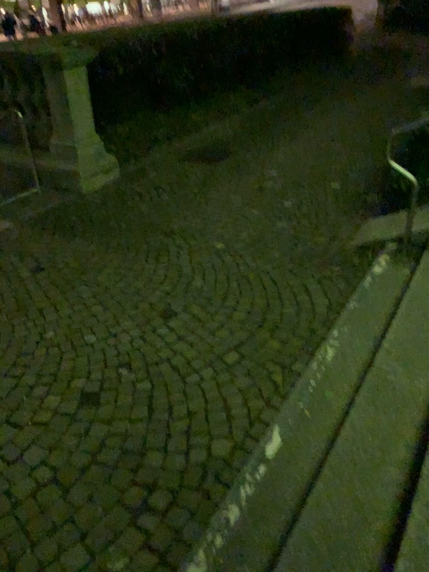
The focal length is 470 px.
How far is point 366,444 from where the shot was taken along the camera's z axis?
1.90 meters

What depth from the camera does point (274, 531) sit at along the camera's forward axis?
1.72 m

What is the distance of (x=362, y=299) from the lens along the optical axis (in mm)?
3123

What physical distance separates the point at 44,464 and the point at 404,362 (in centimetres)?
175

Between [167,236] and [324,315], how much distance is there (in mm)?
1708

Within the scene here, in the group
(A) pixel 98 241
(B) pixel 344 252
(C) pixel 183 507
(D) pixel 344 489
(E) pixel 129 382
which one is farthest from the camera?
(A) pixel 98 241

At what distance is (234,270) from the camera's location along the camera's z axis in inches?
144

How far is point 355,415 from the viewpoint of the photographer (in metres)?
2.07

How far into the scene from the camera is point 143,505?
6.50 ft

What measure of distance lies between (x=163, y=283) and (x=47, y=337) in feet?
3.04

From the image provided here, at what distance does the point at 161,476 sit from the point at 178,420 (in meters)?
0.33

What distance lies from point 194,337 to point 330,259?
1.39 metres

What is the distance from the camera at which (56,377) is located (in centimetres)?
270

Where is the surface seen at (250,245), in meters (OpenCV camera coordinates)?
(0.31, -0.29, 4.00)

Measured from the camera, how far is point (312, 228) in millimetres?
4250

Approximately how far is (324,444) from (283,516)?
395 mm

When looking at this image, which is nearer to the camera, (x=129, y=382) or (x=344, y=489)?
(x=344, y=489)

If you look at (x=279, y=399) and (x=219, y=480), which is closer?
(x=219, y=480)

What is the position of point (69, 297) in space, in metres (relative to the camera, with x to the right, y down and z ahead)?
(-1.06, 0.13, 3.46)

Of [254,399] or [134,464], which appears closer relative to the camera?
[134,464]

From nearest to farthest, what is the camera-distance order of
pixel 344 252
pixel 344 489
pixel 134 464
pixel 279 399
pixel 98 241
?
pixel 344 489
pixel 134 464
pixel 279 399
pixel 344 252
pixel 98 241

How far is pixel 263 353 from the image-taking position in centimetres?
280

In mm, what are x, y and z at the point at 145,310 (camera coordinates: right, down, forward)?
(-471, 212, 3258)
